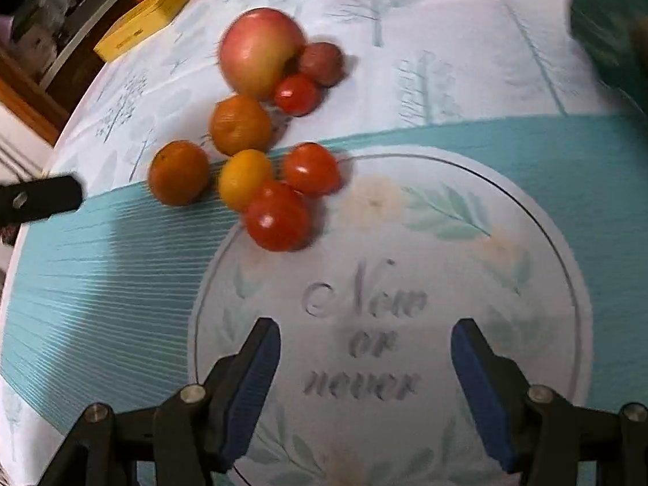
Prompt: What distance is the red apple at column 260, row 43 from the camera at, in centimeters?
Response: 19.2 cm.

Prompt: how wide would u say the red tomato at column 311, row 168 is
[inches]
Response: 1.1 in.

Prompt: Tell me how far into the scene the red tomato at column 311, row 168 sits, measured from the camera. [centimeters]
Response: 17.5 cm.

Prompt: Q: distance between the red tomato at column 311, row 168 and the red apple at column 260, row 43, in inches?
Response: 3.8 in.

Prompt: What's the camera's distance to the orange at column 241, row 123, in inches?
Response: 7.7 in.

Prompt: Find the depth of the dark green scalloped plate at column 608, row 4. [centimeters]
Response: 17.9 cm.

